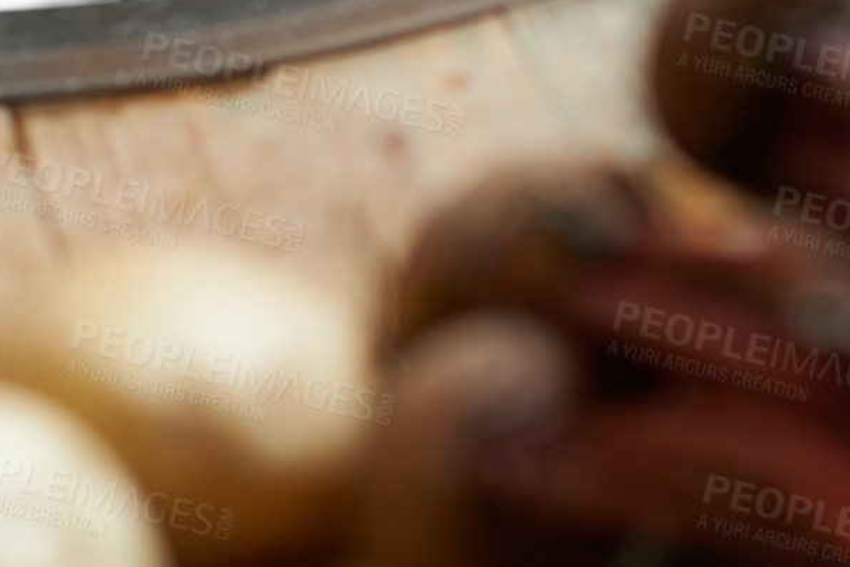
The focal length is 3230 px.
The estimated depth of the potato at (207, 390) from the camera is 573 millimeters.
